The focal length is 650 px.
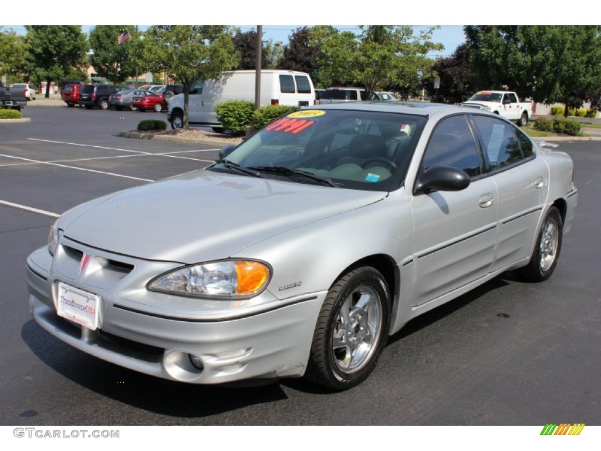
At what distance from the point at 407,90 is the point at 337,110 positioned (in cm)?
4492

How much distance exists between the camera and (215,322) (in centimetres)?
298

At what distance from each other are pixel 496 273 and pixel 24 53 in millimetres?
45255

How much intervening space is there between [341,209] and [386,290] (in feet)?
1.81

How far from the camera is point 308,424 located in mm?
3299

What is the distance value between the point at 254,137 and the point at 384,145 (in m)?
1.17

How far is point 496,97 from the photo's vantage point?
31125 millimetres

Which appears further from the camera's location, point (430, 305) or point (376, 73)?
point (376, 73)

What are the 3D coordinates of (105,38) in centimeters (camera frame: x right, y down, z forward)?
(-1874, -1801, 6278)

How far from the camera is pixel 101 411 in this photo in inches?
132

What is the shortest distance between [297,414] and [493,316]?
2271mm

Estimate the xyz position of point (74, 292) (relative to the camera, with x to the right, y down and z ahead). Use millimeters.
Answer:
(-1151, 340, 3322)

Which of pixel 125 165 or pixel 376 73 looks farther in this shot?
pixel 376 73

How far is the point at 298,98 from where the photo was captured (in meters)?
22.4

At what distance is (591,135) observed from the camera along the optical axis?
30.2 metres

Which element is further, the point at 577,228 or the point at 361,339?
the point at 577,228

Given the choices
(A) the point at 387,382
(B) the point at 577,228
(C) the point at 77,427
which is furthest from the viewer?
(B) the point at 577,228

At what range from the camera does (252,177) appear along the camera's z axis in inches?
173

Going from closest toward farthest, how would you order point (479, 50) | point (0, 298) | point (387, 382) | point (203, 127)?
point (387, 382)
point (0, 298)
point (203, 127)
point (479, 50)

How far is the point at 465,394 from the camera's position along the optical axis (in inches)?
145

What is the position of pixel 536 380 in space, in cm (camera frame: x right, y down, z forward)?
(141, 93, 389)

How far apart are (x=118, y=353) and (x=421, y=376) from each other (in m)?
1.79

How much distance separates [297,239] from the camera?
331 cm
